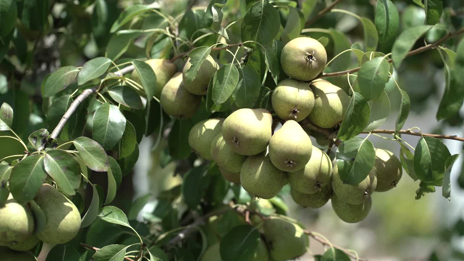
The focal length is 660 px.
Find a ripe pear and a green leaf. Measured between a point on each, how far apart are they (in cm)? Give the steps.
Ripe pear: at (57, 216), depth ≈ 77.7 cm
Green leaf: at (27, 178), depth ≈ 74.7 cm
Difference in the image plane ≈ 5.4 cm
Depth difference = 77.7 - 74.7 = 3.0 cm
Distance = √(difference in the image plane² + depth difference²) = √(5.4² + 3.0²) = 6.2 cm
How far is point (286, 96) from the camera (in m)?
0.832
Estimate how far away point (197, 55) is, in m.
0.869
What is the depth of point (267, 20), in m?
0.868
